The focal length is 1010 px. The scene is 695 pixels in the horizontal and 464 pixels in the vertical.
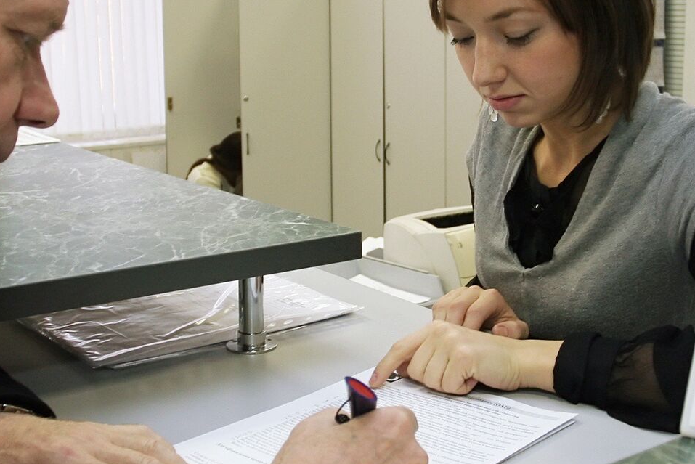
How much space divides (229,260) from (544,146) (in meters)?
0.57

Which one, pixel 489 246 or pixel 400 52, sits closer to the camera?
pixel 489 246

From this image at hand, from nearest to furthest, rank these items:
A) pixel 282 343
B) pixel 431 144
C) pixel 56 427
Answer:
pixel 56 427, pixel 282 343, pixel 431 144

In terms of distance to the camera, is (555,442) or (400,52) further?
(400,52)

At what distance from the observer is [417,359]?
1.14 metres

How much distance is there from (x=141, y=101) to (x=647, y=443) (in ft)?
18.1

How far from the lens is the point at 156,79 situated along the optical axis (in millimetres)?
6224

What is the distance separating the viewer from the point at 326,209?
4716 mm

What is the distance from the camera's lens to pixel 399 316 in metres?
1.47

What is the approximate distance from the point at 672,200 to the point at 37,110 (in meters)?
0.80

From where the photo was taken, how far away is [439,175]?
3.97 meters

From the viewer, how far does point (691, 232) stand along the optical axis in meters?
1.26

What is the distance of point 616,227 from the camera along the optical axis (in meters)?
1.34

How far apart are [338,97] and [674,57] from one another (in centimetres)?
171

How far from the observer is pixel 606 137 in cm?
142

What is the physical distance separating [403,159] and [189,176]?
1053mm

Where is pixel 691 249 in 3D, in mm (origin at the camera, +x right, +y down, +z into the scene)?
(443, 23, 1267)

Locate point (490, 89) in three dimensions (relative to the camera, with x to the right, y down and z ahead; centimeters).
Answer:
(20, -20, 141)

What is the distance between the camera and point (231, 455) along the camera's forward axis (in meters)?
0.99

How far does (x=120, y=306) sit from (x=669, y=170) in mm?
819

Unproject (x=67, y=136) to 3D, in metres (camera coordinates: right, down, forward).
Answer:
(-1.58, -0.55, 5.94)

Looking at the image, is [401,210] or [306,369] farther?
[401,210]

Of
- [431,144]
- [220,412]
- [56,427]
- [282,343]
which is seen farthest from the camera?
[431,144]
